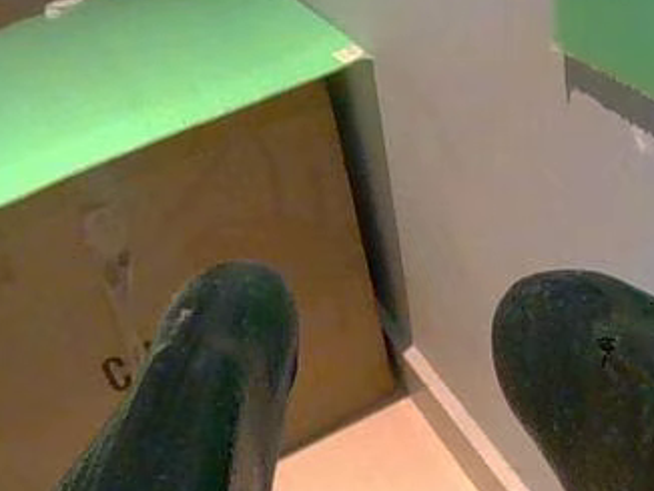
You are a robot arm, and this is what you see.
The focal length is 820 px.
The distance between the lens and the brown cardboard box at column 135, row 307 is 82.9 centimeters.
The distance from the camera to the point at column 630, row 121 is 39.0 centimeters.
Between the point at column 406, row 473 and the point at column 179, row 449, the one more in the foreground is the point at column 179, row 449.
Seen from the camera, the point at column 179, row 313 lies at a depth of 8.6 centimeters.
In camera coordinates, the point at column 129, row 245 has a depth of 78.7 centimeters.
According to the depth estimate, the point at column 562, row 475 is 9.2 centimeters from the camera.
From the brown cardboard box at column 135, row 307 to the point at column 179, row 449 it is 78.8 centimeters.
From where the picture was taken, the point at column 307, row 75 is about 73.8 centimeters away.
